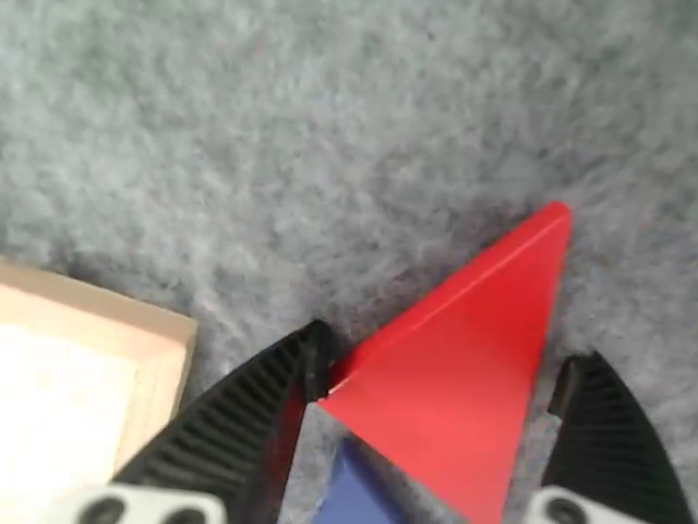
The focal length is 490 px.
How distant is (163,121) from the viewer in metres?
0.106

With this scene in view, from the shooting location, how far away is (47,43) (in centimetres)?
9.9

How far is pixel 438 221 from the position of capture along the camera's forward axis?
0.369 ft

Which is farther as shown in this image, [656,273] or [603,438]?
[656,273]

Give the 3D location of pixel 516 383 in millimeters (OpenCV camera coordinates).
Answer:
(40, 30, 117)

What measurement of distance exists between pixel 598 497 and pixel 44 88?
0.128m

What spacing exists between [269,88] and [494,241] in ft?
0.195

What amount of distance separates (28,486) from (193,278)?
0.264 feet

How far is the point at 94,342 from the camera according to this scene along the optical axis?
0.115 m

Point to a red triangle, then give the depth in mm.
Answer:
(469, 360), 114 mm

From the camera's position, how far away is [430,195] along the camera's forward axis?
0.361 feet

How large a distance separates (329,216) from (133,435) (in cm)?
7.4

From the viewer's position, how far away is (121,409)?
0.126 metres

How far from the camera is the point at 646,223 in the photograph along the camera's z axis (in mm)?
110

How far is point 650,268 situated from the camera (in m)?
0.115

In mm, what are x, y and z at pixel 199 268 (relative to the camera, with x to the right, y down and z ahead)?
(-36, 3, 121)

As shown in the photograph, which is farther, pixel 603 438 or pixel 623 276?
pixel 623 276
